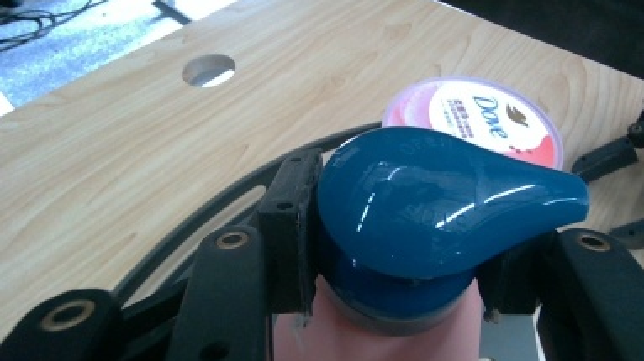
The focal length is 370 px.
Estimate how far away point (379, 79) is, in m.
0.339
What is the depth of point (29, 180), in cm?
26.5
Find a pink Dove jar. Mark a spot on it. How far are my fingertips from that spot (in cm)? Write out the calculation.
Where the fingertips would meet: pixel (387, 192), depth: about 11.4 cm
Pink Dove jar: pixel (483, 118), depth: about 20.4 cm
Forward = object depth - fingertip depth = 20.4 - 11.4 = 9.0 cm
Right of the fingertips: about 6.1 cm
Down from the fingertips: about -3.5 cm
Distance = sqrt(forward^2 + right^2 + down^2) = sqrt(9.0^2 + 6.1^2 + (-3.5)^2) = 11.4 cm
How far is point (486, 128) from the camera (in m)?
0.199
